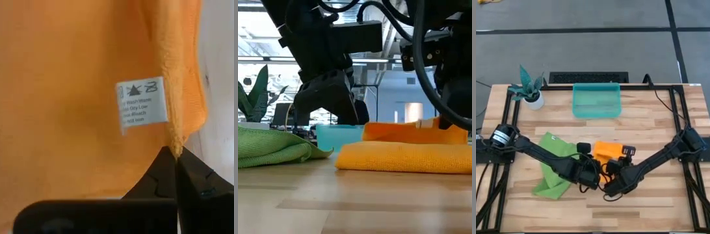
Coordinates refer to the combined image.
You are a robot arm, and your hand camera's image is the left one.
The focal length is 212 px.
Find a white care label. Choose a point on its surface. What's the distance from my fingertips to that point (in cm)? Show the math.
Where the fingertips would meet: at (169, 154), depth ≈ 10.9 cm
White care label: at (142, 103), depth ≈ 10.5 cm
Forward = object depth - fingertip depth = 10.5 - 10.9 = -0.4 cm
Right of the fingertips ≈ -1.4 cm
Down from the fingertips ≈ -2.6 cm
Straight-line distance = √(forward² + right² + down²) = √((-0.4)² + (-1.4)² + (-2.6)²) = 3.0 cm
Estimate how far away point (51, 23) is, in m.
0.114
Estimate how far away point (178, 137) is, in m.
0.103
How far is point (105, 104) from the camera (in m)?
0.134
